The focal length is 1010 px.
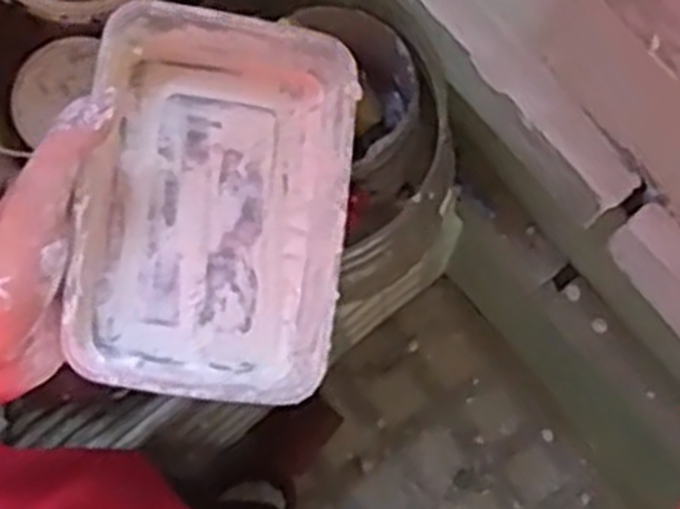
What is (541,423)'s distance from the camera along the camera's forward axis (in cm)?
142.9

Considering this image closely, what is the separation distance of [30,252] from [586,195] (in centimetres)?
43.5

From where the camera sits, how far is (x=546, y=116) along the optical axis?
72.0cm

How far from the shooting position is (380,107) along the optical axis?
2.890 feet

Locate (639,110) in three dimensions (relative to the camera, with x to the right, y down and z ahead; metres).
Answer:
(0.205, -0.099, 0.688)

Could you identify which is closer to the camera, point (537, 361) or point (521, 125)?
point (521, 125)

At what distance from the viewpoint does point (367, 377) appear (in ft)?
4.784

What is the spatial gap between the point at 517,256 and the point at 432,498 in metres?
0.561

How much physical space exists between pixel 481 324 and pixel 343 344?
0.205 metres

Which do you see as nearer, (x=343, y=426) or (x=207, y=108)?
(x=207, y=108)

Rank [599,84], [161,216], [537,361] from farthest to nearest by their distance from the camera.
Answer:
1. [537,361]
2. [599,84]
3. [161,216]

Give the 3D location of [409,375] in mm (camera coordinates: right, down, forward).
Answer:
(99, 173, 1451)

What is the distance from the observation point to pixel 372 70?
2.898 feet

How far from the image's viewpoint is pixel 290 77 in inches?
19.49

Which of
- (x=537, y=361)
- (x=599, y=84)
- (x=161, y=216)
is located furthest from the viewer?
(x=537, y=361)

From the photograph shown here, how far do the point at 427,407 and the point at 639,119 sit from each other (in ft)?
2.664

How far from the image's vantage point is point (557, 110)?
71.6 cm

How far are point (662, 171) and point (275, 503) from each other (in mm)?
861

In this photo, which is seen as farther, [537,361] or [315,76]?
[537,361]

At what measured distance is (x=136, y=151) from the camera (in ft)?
1.569

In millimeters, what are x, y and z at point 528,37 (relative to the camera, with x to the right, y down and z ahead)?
(133, -154, 714)

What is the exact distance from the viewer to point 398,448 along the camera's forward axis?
143.2 cm
